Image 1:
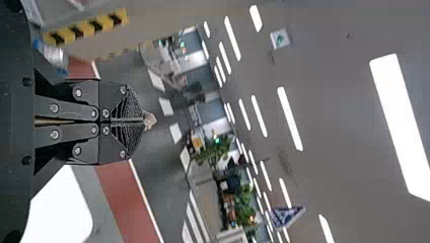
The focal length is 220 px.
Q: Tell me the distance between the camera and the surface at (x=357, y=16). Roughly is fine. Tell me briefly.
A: Depth: 2.0 m.
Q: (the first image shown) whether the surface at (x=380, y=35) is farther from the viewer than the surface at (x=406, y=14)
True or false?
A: true
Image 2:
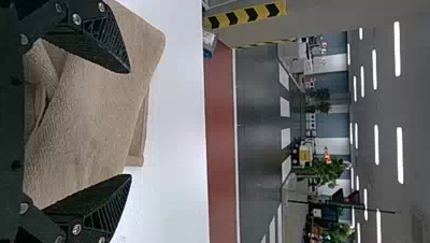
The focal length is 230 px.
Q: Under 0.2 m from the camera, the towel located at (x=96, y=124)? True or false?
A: false
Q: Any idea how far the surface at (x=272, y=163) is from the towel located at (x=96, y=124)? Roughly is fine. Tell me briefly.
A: About 5.3 m.
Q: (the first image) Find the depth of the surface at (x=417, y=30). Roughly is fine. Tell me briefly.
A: Estimated at 1.5 m.
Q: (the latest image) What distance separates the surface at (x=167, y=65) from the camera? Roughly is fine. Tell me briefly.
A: Roughly 0.4 m from the viewpoint.
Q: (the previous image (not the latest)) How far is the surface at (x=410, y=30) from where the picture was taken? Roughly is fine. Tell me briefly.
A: It's 1.6 m away.
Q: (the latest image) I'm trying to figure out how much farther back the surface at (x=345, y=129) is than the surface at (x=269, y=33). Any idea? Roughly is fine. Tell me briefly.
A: My estimate is 10.6 m.
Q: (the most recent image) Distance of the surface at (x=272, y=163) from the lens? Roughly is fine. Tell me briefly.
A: 5.3 m or so.
